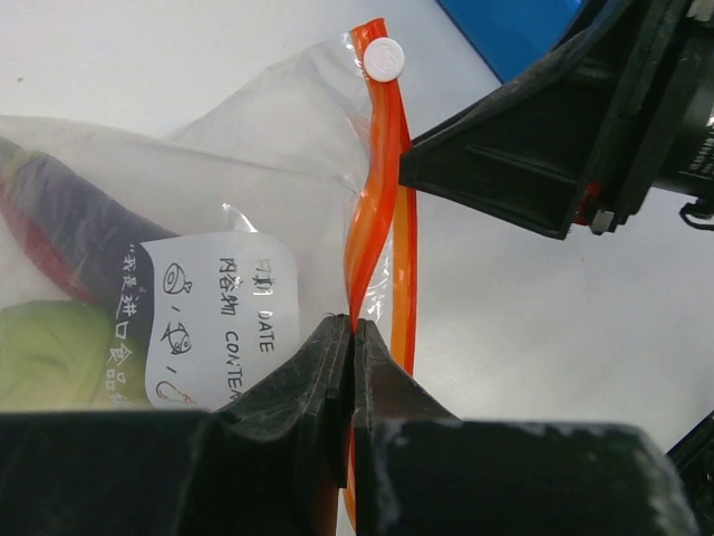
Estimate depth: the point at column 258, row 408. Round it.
8 cm
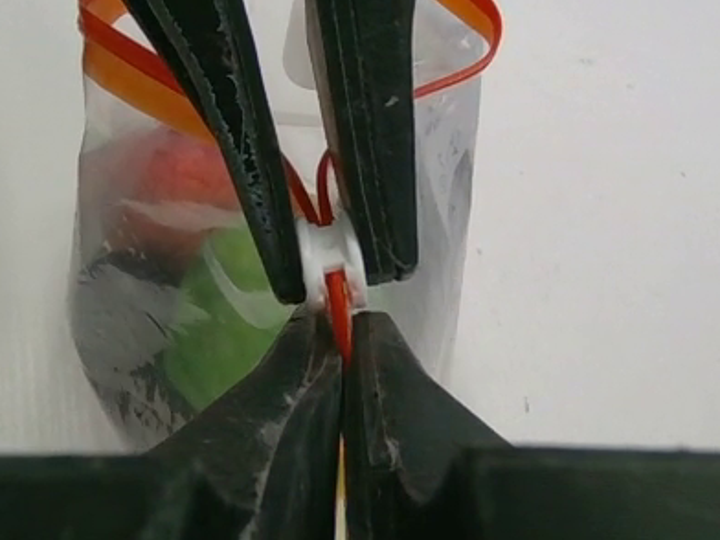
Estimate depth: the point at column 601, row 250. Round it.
48 cm
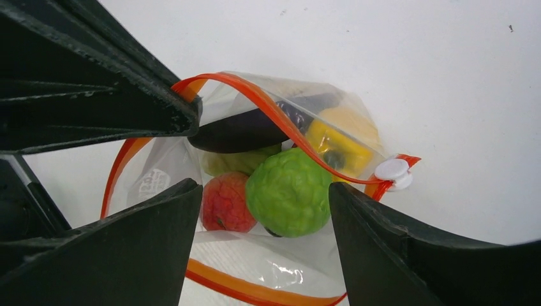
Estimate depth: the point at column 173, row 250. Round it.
11 cm
